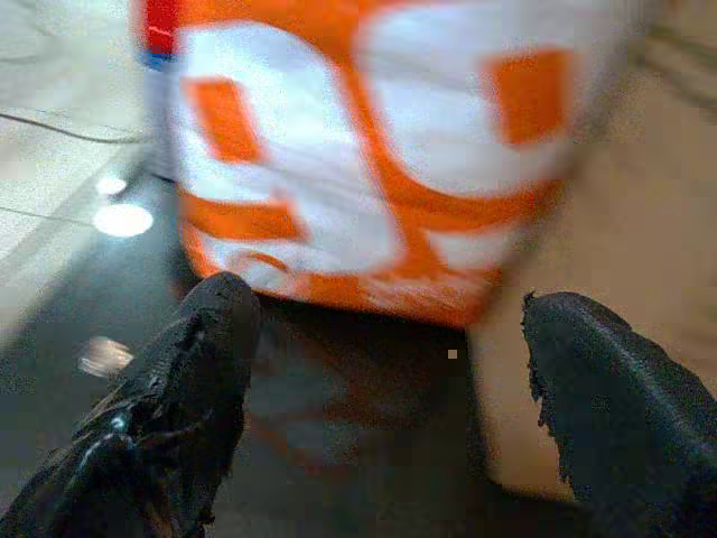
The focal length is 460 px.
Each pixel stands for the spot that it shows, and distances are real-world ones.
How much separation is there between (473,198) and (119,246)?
32.2cm

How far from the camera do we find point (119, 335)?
34.7 cm

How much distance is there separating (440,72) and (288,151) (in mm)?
112

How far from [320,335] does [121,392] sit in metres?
0.32

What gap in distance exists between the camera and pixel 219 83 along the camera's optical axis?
30.2 cm

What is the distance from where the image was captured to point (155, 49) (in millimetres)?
409

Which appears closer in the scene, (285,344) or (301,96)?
(301,96)

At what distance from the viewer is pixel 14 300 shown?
0.36 meters

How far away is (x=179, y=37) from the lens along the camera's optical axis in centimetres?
31.0

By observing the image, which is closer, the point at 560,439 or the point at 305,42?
the point at 560,439

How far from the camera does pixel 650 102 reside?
0.25 meters

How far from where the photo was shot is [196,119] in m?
0.33

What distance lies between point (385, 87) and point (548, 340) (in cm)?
21.4

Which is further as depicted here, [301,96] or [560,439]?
[301,96]

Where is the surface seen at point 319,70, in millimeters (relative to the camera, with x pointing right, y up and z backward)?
(-23, 117, -273)

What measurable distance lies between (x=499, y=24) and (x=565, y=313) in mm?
203

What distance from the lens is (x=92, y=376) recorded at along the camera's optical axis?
1.046ft

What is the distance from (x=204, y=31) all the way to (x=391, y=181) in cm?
15.6

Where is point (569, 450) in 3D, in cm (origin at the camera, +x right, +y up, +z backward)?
(3.9, -3.5, -8.3)

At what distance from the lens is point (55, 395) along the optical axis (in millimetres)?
305

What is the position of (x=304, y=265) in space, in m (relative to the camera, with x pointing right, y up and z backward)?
(-0.043, -0.002, -0.359)

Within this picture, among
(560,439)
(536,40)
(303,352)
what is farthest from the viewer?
(303,352)

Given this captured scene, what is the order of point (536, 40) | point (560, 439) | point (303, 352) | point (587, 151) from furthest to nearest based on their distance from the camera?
point (303, 352) → point (587, 151) → point (536, 40) → point (560, 439)
